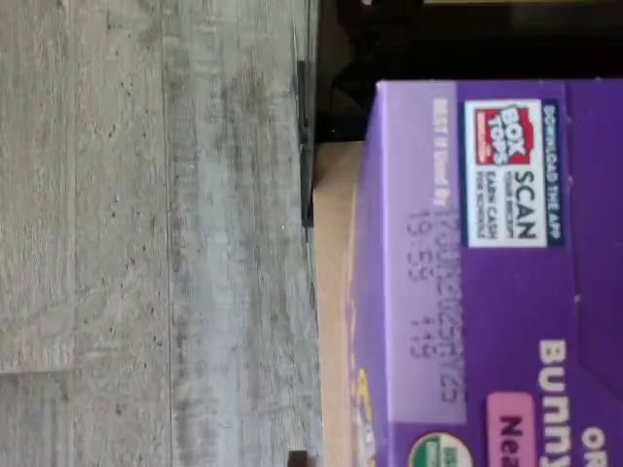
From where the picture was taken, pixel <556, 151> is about 0.10 metres away.
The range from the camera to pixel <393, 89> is 0.10 metres.
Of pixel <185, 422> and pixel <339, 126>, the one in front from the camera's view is pixel <339, 126>.
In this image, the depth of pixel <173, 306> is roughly 0.36 metres.
